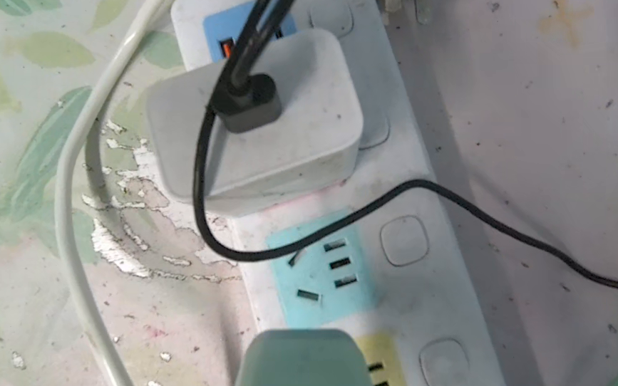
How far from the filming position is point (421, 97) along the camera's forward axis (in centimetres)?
21.1

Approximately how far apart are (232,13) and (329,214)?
0.083 meters

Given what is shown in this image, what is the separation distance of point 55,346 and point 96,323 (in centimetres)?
4.0

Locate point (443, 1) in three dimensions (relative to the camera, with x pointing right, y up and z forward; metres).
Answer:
(0.060, 0.080, 0.216)

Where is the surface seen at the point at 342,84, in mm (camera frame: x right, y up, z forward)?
(9, 26, 124)

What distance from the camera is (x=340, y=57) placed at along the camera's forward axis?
12.5 cm

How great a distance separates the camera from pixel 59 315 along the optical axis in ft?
0.682

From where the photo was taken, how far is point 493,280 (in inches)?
7.84

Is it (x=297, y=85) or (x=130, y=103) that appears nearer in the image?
(x=297, y=85)

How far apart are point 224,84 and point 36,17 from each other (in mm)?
167

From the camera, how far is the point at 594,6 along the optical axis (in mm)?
211

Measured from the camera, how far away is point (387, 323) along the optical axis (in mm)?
170

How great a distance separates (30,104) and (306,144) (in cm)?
16.5

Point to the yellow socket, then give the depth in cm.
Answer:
(394, 382), 16.7 cm

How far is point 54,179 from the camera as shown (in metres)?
0.216

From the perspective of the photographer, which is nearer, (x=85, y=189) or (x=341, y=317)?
(x=341, y=317)

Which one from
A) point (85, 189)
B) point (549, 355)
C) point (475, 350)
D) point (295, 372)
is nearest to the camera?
point (295, 372)

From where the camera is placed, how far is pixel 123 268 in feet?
0.685
